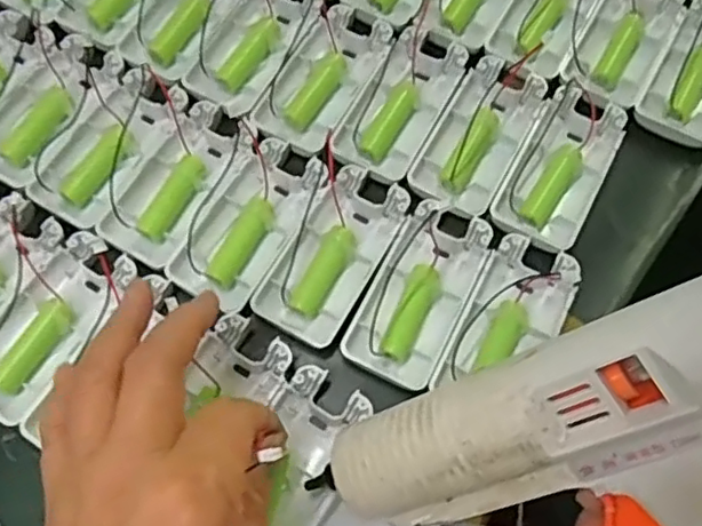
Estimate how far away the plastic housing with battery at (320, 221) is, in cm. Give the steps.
Opposite edges: (366, 169), (272, 324)
Physical size ≈ 9.2 cm
Size in the image = √((366 − 272)² + (324 − 169)²) = 181 px
Focal length ≈ 710 px
Distance from the camera = focal length × physical size / size in the image = 710 × 9.2 / 181 = 36.1 cm
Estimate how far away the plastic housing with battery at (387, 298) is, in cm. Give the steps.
Opposite edges: (474, 217), (388, 382)
Physical size ≈ 9.3 cm
Size in the image = √((474 − 388)² + (382 − 217)²) = 186 px
Distance from the camera = focal length × physical size / size in the image = 710 × 9.3 / 186 = 35.5 cm
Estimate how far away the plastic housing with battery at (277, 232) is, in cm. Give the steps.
Opposite edges: (287, 144), (186, 291)
Physical size ≈ 9.3 cm
Size in the image = √((287 − 186)² + (291 − 144)²) = 178 px
Distance from the camera = focal length × physical size / size in the image = 710 × 9.3 / 178 = 37.1 cm
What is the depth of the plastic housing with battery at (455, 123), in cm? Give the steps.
Opposite edges: (500, 57), (422, 197)
Physical size ≈ 8.6 cm
Size in the image = √((500 − 422)² + (197 − 57)²) = 160 px
Distance from the camera = focal length × physical size / size in the image = 710 × 8.6 / 160 = 38.2 cm
